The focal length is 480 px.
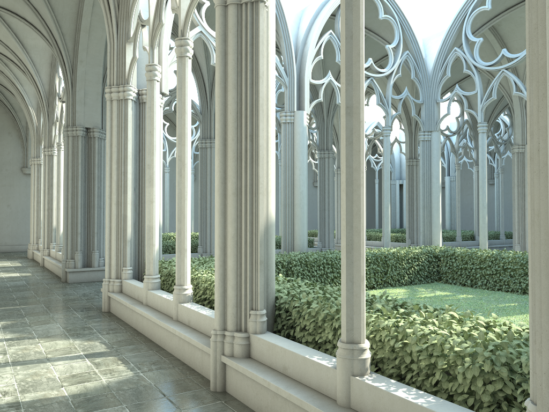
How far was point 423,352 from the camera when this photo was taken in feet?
10.9

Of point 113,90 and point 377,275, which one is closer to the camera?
point 113,90

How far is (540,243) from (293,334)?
296 centimetres

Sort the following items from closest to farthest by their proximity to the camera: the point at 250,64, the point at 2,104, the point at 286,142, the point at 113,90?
the point at 250,64 < the point at 113,90 < the point at 286,142 < the point at 2,104

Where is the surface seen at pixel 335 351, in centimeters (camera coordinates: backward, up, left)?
(-408, -124, -52)

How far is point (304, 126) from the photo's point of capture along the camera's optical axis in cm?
1063

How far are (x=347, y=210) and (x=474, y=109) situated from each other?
20.7m

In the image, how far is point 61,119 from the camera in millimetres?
14889

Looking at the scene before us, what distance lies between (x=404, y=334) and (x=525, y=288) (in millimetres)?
7690

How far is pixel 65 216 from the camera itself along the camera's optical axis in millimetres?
12479

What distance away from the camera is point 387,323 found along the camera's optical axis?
12.1 ft

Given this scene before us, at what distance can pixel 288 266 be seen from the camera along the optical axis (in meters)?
9.53

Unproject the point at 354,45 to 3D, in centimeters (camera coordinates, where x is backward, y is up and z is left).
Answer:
(-345, 116, -58)

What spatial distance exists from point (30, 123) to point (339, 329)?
18.9m

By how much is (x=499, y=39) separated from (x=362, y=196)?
14.2 m

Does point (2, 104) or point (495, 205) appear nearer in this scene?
point (2, 104)

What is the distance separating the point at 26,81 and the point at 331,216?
12.9 m

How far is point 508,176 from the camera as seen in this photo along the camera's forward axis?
29.5 m

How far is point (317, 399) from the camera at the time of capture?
138 inches

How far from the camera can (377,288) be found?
10682mm

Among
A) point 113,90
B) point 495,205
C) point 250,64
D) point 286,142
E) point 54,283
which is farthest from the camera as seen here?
point 495,205

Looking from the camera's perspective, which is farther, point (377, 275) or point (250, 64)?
point (377, 275)

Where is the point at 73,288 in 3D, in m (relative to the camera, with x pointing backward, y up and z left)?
(-11.22, -1.96, 4.75)
